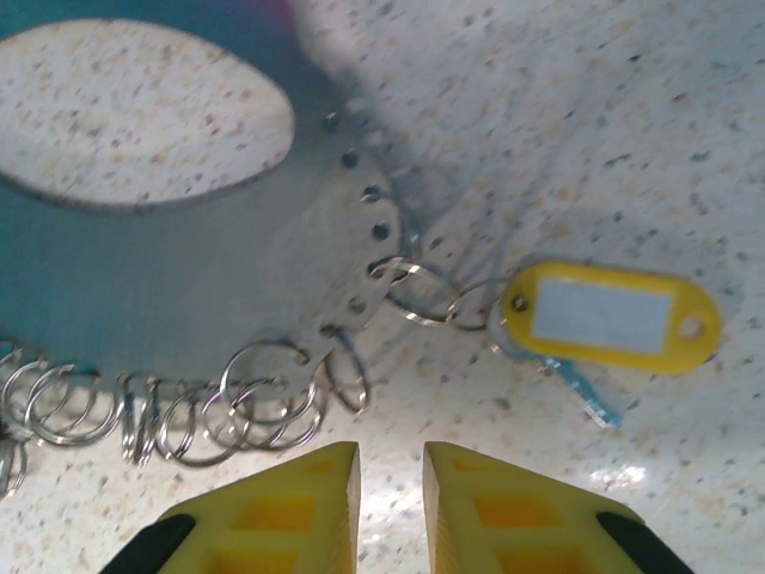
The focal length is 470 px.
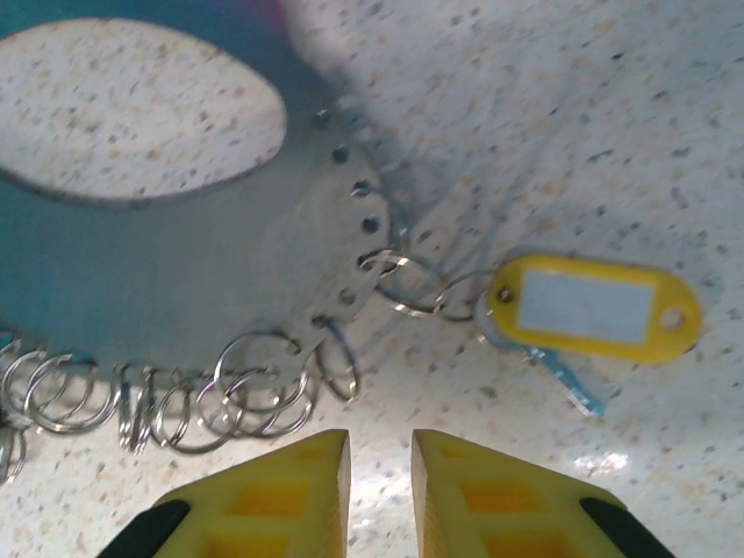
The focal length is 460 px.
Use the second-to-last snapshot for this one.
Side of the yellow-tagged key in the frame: right.
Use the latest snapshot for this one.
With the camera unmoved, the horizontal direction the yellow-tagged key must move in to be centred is left.
